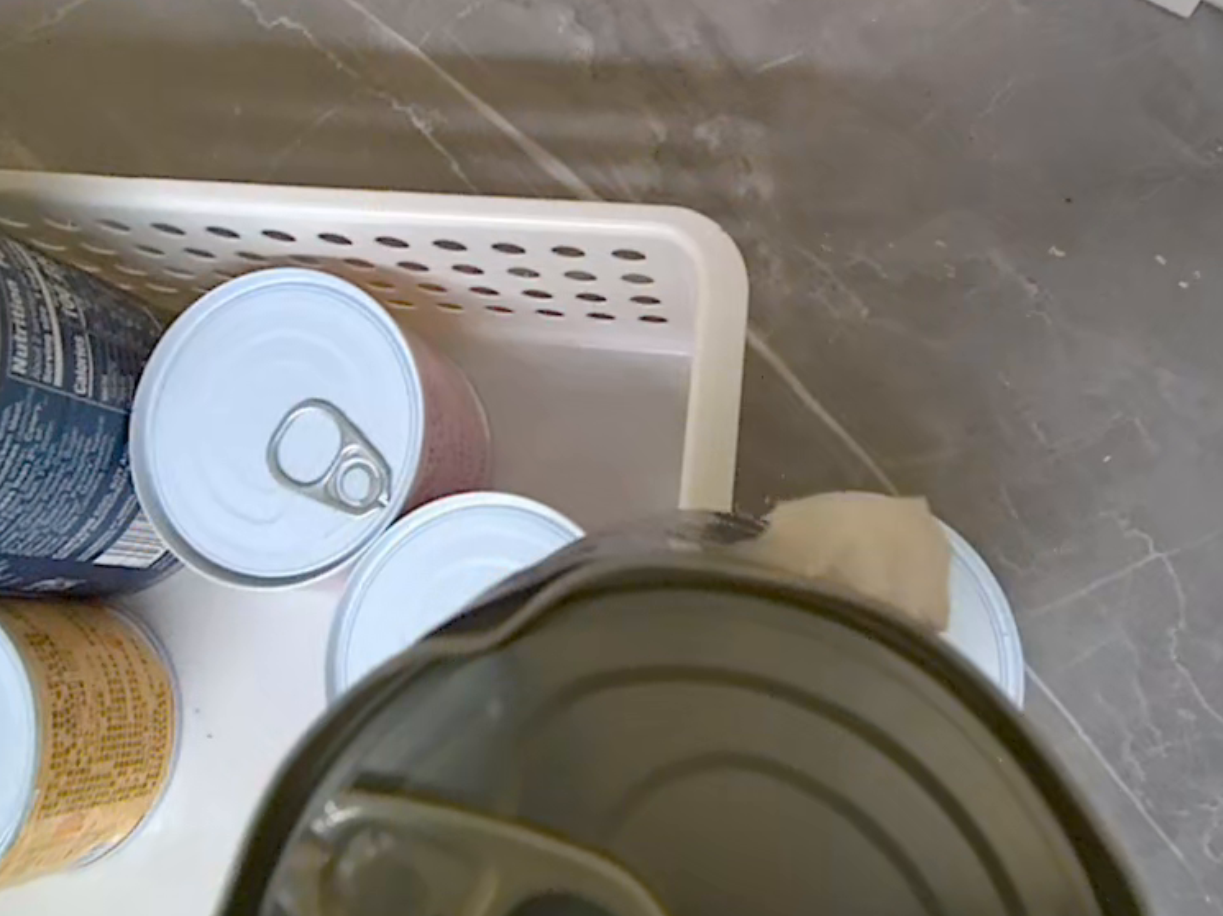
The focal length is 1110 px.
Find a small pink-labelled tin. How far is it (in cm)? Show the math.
Pixel: (311, 425)
Edge pixels: (142, 502), (426, 345)
Apparent size = √((426 - 142)² + (502 - 345)²) = 325 px
Real size ≈ 8.0 cm
Depth = focal length · real size / apparent size = 1110 · 8.0 / 325 = 27.3 cm
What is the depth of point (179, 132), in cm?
36.2
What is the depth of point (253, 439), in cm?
27.5
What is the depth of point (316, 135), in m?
0.36
